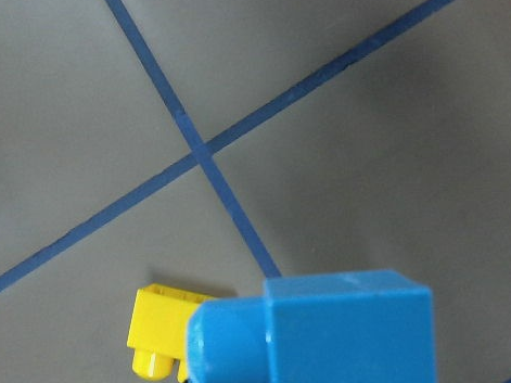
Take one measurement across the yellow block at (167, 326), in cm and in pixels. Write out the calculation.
Real size: about 6.0 cm
Endpoints: (155, 380), (176, 289)
Size in pixels = sqrt((176 - 155)^2 + (380 - 289)^2) = 93 px
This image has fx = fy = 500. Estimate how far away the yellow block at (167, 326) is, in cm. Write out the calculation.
Depth = focal length * real size / size in pixels = 500 * 6.0 / 93 = 32.3 cm
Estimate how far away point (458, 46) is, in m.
0.340
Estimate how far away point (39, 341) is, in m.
0.364
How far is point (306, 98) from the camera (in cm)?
34.9
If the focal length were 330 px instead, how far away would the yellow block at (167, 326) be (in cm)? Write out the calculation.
Depth = focal length * real size / size in pixels = 330 * 6.0 / 93 = 21.3 cm
